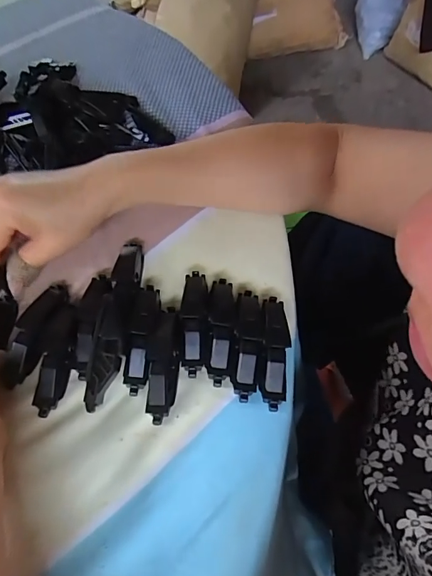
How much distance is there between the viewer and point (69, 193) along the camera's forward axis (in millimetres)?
299

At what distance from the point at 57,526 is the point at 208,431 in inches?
3.99

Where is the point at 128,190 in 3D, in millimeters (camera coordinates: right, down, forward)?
(-66, -74, 313)

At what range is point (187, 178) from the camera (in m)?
0.325

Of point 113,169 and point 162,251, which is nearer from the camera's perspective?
point 113,169

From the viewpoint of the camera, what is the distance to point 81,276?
13.48 inches

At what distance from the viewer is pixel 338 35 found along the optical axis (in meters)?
1.948

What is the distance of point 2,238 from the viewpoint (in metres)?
0.294

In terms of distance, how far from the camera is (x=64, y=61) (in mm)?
504

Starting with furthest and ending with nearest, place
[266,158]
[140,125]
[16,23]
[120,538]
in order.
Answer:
1. [16,23]
2. [140,125]
3. [266,158]
4. [120,538]

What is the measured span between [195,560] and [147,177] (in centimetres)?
25.1

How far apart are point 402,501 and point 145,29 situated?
1.961 feet

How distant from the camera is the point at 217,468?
0.876 ft

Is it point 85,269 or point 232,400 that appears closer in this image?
point 232,400

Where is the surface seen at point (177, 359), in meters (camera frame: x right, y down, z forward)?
(-0.027, 0.050, 0.297)

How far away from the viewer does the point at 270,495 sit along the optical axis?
0.861 ft

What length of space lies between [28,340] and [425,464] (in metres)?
0.287

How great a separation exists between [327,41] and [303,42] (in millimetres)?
146

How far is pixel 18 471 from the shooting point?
0.270 metres

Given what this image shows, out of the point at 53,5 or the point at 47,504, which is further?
the point at 53,5

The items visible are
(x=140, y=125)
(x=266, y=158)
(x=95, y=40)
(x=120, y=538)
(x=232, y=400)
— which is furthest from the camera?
(x=95, y=40)

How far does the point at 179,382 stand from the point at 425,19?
187.2cm

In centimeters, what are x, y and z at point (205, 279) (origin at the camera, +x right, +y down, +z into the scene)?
(-0.9, -0.7, 33.0)
